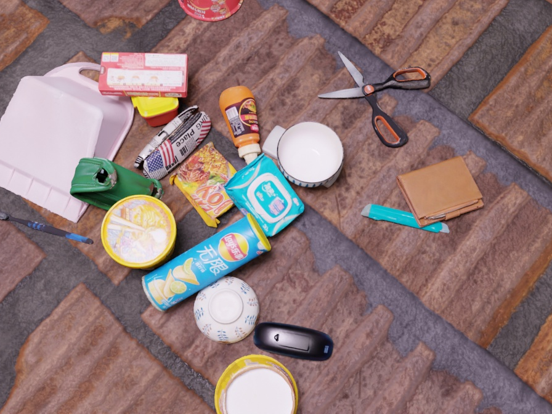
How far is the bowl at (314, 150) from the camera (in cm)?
100.3
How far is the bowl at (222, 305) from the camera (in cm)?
94.8
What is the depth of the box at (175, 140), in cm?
102.8
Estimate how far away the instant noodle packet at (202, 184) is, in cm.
102.0
